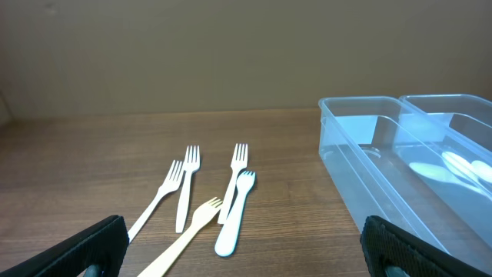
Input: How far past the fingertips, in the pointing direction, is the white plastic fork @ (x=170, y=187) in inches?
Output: 9.2 inches
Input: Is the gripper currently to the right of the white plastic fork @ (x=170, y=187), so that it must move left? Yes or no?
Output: Yes
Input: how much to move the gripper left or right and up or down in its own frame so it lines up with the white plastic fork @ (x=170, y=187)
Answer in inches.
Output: Left by 4.5 inches, down by 6.2 inches
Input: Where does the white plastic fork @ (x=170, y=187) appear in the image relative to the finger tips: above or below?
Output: Above
